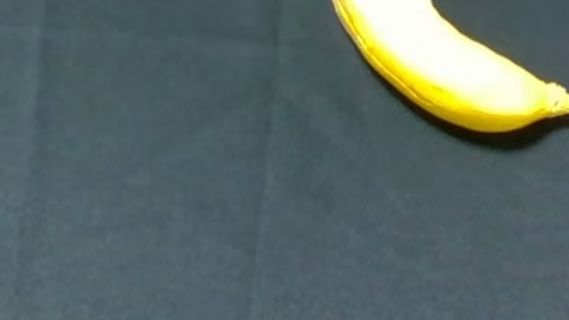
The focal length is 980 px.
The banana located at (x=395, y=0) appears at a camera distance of 15 in.
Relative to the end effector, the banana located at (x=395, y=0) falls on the right.
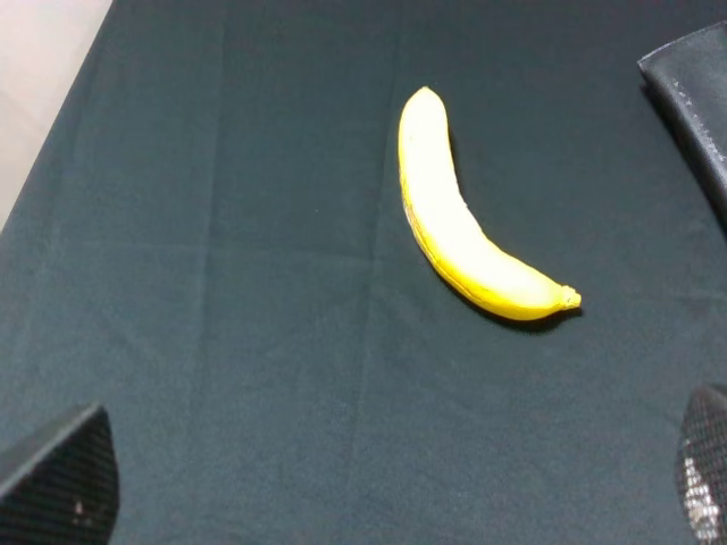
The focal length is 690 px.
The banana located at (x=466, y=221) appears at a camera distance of 15 in.
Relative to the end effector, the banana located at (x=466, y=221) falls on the right.
